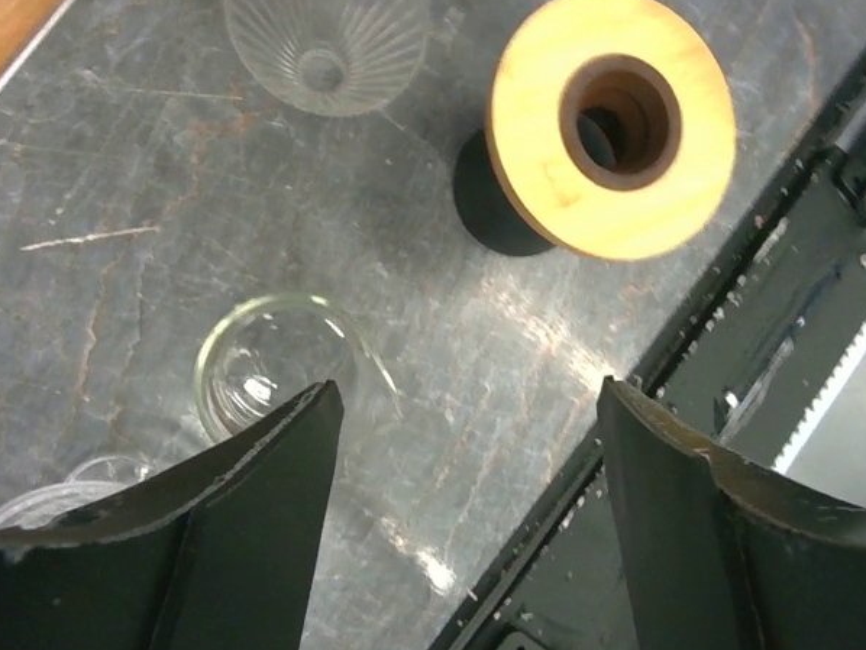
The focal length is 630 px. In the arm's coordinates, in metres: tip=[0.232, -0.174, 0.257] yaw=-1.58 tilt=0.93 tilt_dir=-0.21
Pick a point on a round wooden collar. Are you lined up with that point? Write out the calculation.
Round wooden collar: at (608, 61)
Going straight down, the gripper lands at: (365, 356)
Gap right in the picture ≈ 0.091 m
Gap up in the picture ≈ 0.135 m
Picture right, in the arm's axes = (cos(yaw), sin(yaw)) = (cos(-1.58), sin(-1.58)) = (-0.009, -1.000)
Picture up, in the arm's axes = (-sin(yaw), cos(yaw)) = (1.000, -0.009)
Move = gap right × picture right + gap up × picture up = 0.091 × (-0.009, -1.000) + 0.135 × (1.000, -0.009) = (0.134, -0.092) m
Target = tip + move = (0.232, -0.174) + (0.134, -0.092) = (0.366, -0.266) m
Distance to move = √(0.134² + (-0.092)²) = 0.163 m
Lined up (within 0.02 m)? 0.163 ≥ 0.02, so no
